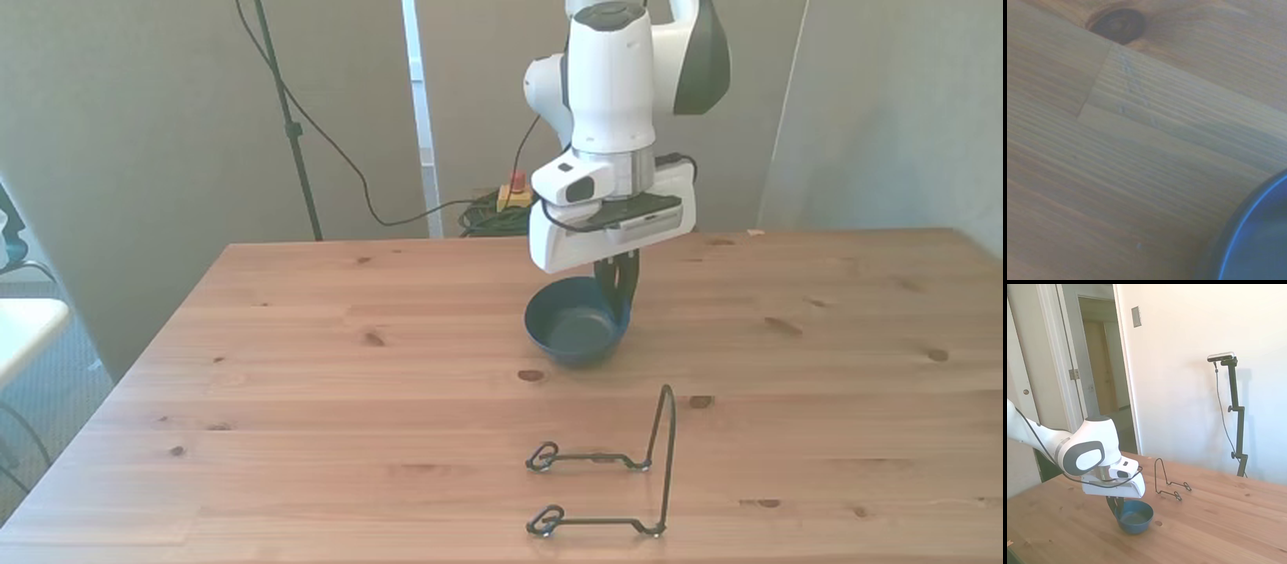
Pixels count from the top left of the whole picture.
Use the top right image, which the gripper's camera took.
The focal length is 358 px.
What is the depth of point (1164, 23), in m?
0.190
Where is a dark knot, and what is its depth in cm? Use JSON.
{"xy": [1117, 24], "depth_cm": 19.0}
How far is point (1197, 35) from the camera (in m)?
0.188
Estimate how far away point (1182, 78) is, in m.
0.185
